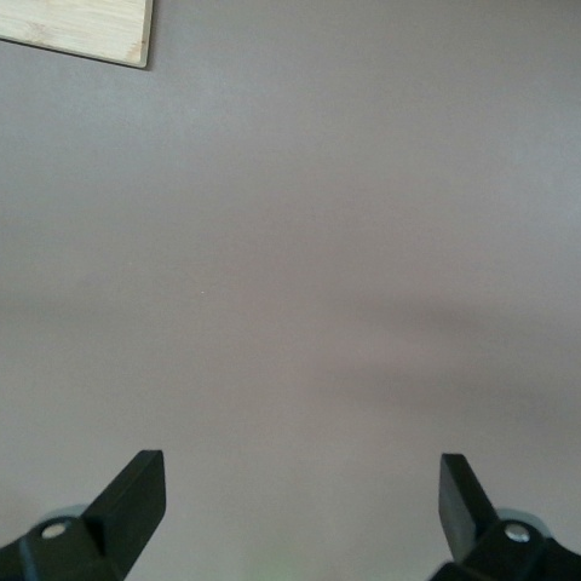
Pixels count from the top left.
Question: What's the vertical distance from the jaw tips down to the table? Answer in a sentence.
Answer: The drop is 37.1 centimetres.

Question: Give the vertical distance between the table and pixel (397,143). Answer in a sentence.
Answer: Its height is 0.0 centimetres.

